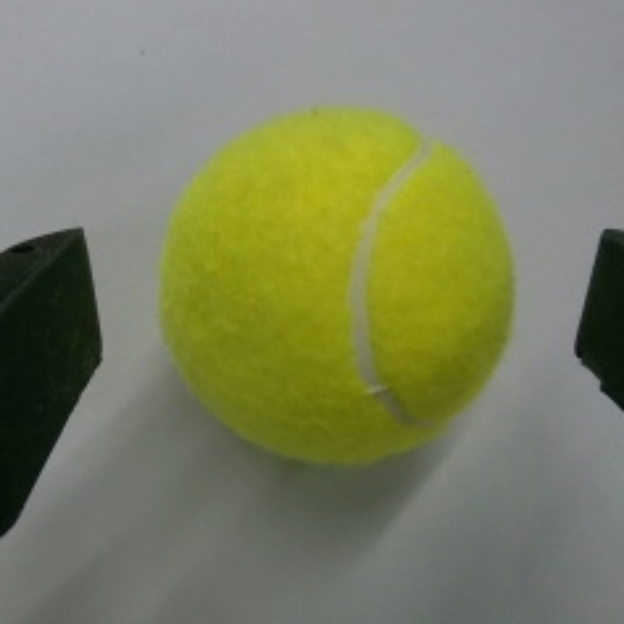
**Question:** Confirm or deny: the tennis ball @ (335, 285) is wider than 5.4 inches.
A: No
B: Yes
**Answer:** A: No

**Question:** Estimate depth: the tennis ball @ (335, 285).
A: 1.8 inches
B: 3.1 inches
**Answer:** B: 3.1 inches

